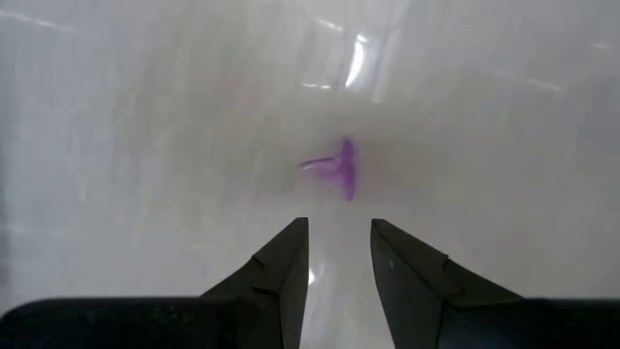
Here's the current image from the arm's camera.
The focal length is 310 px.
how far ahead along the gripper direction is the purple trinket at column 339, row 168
1.9 centimetres
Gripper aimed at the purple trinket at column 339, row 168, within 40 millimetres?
yes
